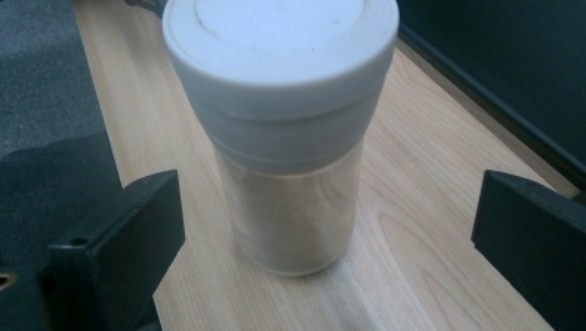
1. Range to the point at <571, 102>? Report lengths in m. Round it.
0.21 m
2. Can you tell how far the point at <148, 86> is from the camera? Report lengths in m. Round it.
0.24 m
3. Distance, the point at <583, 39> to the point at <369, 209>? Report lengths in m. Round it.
0.23 m
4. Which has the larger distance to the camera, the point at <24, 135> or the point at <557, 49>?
the point at <24, 135>
